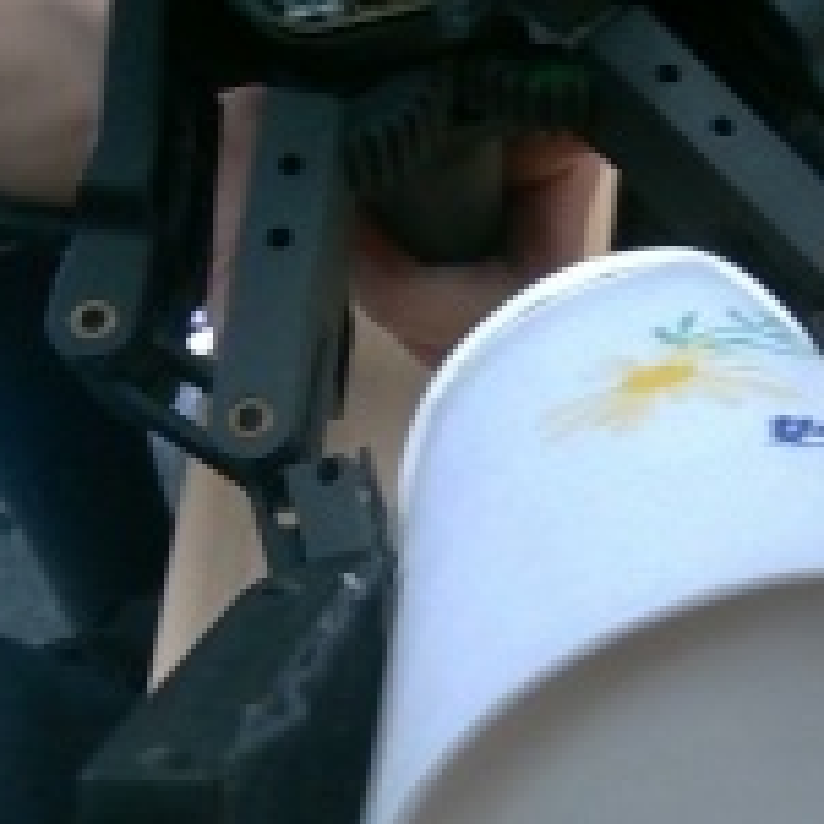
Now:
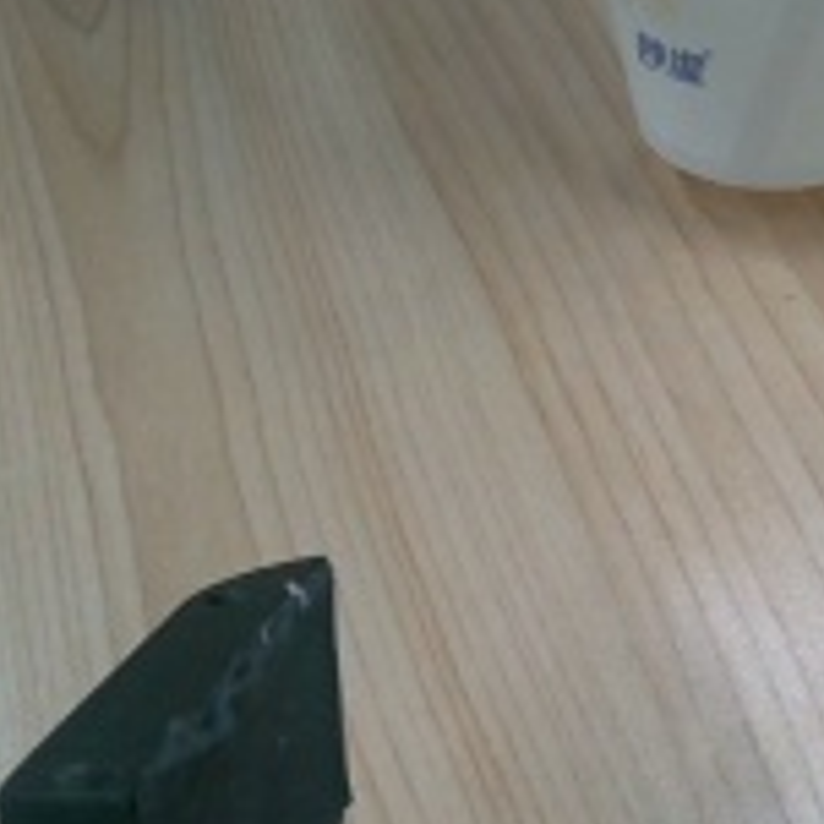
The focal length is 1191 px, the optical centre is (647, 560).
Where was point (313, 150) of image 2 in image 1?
hidden
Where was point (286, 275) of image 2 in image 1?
hidden
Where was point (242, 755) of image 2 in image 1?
on the gripper
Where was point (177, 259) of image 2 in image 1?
hidden
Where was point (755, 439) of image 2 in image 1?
out of view
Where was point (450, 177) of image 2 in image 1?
out of view
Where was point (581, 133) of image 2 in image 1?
out of view
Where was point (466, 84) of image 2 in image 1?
out of view
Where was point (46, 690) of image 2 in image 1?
out of view
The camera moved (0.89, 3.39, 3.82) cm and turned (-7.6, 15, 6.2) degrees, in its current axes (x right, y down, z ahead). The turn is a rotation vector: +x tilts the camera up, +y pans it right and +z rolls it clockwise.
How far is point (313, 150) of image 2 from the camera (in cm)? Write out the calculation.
Same point in image 1: hidden, so can't triangulate
Depth by eye ≈ 22.7 cm
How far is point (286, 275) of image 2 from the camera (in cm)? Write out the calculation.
Same point in image 1: hidden, so can't triangulate
Depth by eye ≈ 21.1 cm
